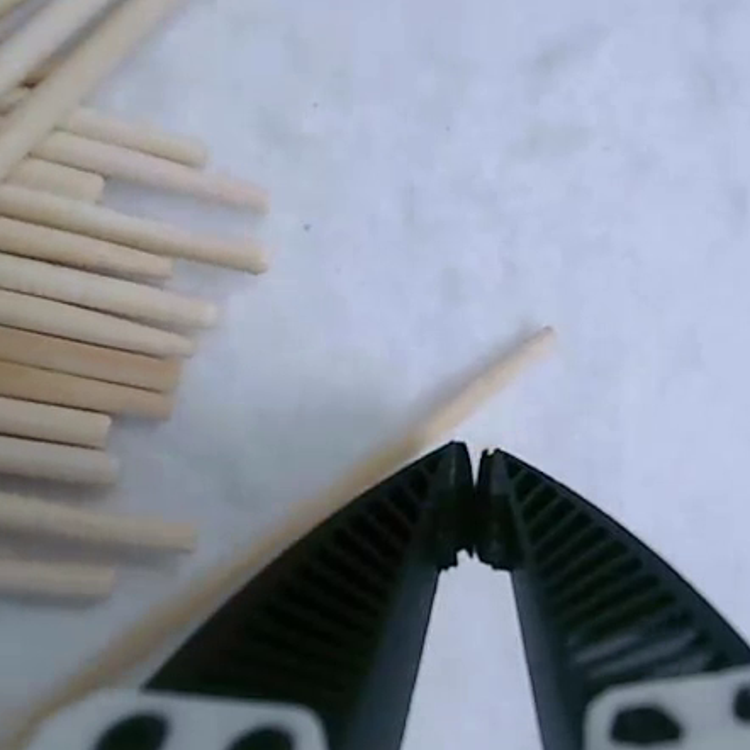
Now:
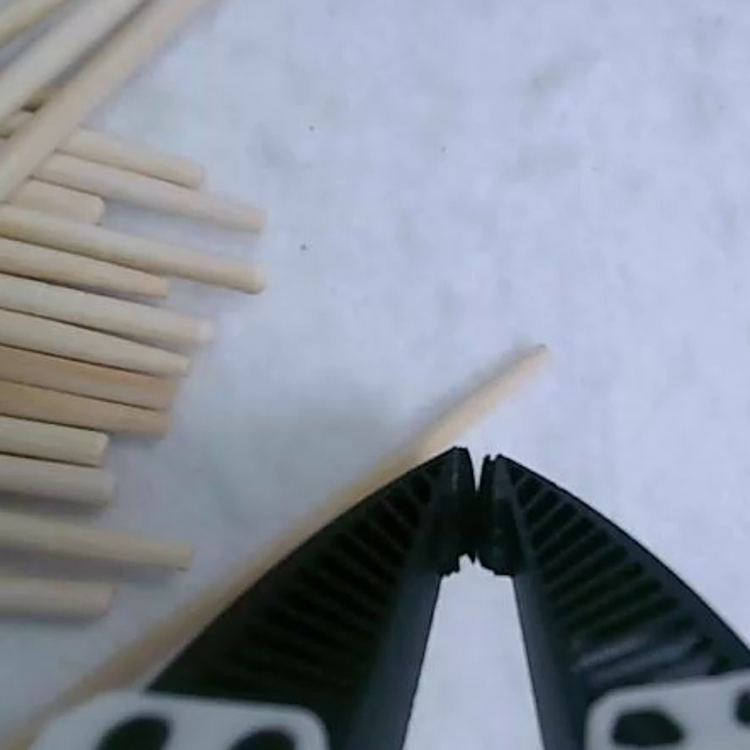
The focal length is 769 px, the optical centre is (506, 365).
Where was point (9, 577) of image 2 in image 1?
[12, 559]
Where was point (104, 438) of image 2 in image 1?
[107, 420]
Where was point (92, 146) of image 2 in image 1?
[92, 124]
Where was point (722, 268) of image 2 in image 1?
[730, 250]
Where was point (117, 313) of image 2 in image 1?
[119, 293]
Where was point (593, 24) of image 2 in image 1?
[600, 0]
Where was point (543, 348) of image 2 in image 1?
[549, 331]
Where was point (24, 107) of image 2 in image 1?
[23, 83]
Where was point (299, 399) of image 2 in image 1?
[303, 381]
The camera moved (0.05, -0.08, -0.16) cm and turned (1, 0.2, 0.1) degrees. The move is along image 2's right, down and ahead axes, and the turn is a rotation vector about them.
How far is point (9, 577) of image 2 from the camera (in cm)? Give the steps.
Match in image 1: (12, 559)
Lens distortion: small
Without the rotation = (12, 559) rotated by (-1, -0.2, -0.1) degrees = (6, 575)
Disparity in x = 6 - 9 = -3 px, too small to triangulate
Depth by eye ~ 12.0 cm
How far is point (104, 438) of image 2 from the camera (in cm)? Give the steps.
Match in image 1: (107, 420)
Lens distortion: small
Without the rotation = (107, 420) rotated by (-1, -0.2, -0.1) degrees = (103, 434)
Disparity in y = 434 - 438 = -4 px, too small to triangulate
Depth by eye ~ 12.4 cm
